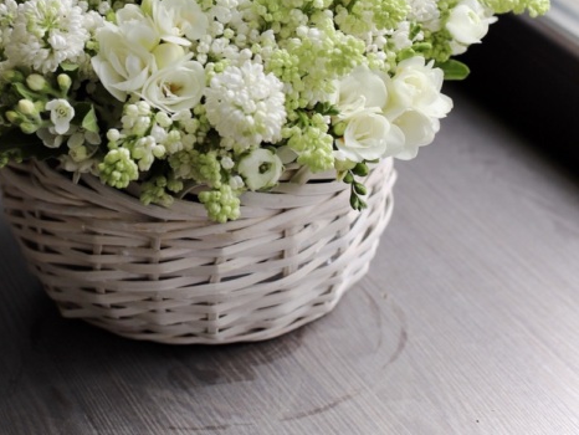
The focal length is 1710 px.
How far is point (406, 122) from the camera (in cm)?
106.2
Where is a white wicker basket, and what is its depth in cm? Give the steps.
Position in the image: (193, 254)
Endpoints: (21, 246), (368, 257)
Span in the image = sqrt((368 - 21)^2 + (257 - 246)^2) = 347 px
Actual span: about 22.0 cm
Depth = focal length * actual span / span in the image = 1710 * 22.0 / 347 = 108.4 cm
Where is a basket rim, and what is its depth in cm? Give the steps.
Position in the image: (183, 206)
Endpoints: (0, 184), (388, 192)
Span in the image = sqrt((388 - 0)^2 + (192 - 184)^2) = 388 px
Actual span: about 23.9 cm
Depth = focal length * actual span / span in the image = 1710 * 23.9 / 388 = 105.3 cm
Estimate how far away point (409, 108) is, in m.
1.056
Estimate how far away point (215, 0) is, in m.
1.052
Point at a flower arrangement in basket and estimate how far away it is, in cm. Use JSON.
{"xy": [194, 67], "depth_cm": 103.0}
